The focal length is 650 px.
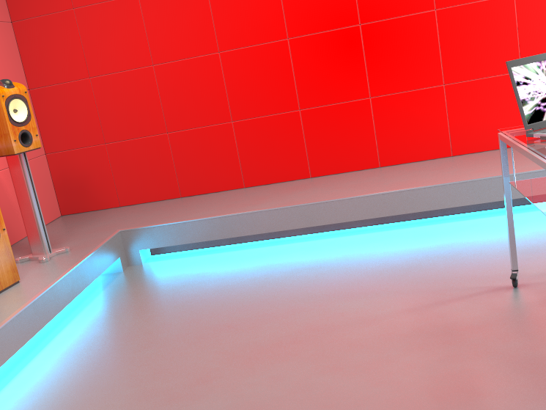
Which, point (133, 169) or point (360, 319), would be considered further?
point (133, 169)

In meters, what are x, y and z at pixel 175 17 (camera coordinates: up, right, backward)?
(1.33, -0.69, -4.61)

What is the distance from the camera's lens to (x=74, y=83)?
15.8ft

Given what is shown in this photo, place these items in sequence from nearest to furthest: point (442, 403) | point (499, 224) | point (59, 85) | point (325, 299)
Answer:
point (442, 403)
point (325, 299)
point (499, 224)
point (59, 85)

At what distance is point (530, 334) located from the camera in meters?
2.42

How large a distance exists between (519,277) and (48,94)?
3573 mm

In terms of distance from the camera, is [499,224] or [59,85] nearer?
[499,224]

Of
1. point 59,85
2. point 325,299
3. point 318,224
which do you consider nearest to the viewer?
point 325,299

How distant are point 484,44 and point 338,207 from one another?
154 centimetres

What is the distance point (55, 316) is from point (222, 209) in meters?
1.40

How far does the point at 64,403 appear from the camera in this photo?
98.3 inches

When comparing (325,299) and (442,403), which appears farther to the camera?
(325,299)

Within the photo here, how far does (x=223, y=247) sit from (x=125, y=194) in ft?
3.66

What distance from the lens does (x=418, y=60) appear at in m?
4.50

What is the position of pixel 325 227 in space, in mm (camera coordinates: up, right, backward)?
(-143, 336, -4234)

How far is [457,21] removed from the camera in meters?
4.41

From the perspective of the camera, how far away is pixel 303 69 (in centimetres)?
460

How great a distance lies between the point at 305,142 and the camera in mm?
4719

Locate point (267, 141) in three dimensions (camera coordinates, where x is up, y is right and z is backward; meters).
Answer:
(0.46, -0.04, -4.75)

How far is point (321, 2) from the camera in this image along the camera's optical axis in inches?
176

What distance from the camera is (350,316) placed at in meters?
2.85

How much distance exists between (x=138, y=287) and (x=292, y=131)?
65.5 inches

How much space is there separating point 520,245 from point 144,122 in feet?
9.13
